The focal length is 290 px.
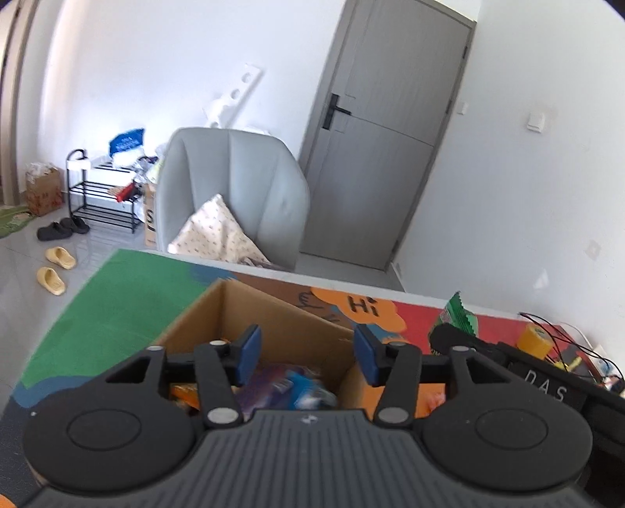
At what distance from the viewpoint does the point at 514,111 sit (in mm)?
979

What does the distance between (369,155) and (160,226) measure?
1.435m

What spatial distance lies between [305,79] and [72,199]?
187.8 centimetres

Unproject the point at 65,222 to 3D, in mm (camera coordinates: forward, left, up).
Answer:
(1445, 1640, 265)

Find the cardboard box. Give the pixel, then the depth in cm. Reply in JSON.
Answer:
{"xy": [274, 324], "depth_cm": 27.3}

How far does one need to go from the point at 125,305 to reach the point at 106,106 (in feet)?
6.307

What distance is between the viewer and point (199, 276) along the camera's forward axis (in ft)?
1.393

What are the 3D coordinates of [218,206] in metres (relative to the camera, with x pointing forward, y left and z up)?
(0.748, 0.242, 0.146)

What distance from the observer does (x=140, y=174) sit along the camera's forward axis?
4.506 ft

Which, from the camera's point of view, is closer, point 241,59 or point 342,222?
point 241,59

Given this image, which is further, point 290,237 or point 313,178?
point 313,178

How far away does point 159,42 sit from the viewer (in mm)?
1246

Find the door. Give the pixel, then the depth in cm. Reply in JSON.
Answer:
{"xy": [384, 156], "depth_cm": 172.7}

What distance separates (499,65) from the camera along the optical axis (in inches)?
41.47

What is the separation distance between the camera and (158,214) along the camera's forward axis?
63.4cm

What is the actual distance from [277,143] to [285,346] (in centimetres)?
72.4

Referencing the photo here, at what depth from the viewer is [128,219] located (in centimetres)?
171.2

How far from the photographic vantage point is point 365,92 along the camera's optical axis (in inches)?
59.58

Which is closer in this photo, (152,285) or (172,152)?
(152,285)
